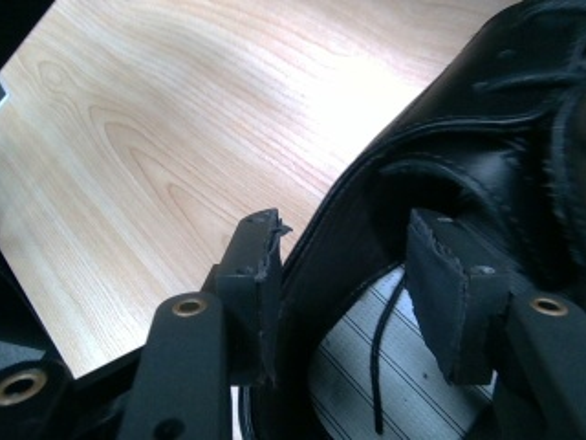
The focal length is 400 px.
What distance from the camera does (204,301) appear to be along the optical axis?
0.238ft

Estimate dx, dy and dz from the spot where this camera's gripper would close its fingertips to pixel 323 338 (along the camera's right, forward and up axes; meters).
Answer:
(0.000, 0.077, -0.050)

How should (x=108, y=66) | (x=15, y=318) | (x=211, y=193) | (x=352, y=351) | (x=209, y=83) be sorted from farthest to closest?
1. (x=15, y=318)
2. (x=108, y=66)
3. (x=209, y=83)
4. (x=211, y=193)
5. (x=352, y=351)

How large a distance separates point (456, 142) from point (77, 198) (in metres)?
0.28

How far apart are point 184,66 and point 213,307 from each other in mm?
259

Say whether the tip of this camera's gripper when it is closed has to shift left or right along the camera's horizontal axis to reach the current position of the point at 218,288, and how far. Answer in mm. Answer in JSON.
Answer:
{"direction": "left", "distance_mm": 28}

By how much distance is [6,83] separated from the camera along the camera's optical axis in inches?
14.95

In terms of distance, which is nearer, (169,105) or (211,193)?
(211,193)

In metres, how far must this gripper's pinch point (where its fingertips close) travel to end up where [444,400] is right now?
0.10

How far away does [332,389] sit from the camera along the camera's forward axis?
184 millimetres

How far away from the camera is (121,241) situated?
266mm

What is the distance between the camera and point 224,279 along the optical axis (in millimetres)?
74

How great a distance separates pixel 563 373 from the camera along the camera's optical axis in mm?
52

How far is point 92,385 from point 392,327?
0.466ft

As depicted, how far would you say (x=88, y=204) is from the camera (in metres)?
0.29

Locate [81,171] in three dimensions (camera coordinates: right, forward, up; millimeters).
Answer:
(-156, 301, 36)

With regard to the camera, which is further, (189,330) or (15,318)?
(15,318)

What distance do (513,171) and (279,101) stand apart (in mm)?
186

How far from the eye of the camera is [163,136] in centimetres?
27.7

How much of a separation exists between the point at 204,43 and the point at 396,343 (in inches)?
9.45

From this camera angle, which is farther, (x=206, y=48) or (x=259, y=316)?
(x=206, y=48)

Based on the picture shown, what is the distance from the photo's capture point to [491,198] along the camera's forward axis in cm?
8.0

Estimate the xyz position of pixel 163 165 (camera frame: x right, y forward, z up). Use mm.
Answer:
(-85, 269, 36)

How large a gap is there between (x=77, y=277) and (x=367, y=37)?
0.791 feet

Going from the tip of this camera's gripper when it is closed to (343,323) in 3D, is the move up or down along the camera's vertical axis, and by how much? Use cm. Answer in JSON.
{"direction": "down", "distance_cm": 4.3}

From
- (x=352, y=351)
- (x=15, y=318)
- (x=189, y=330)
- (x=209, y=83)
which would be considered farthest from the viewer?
(x=15, y=318)

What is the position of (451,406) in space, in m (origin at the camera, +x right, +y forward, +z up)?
(0.066, 0.162, -0.078)
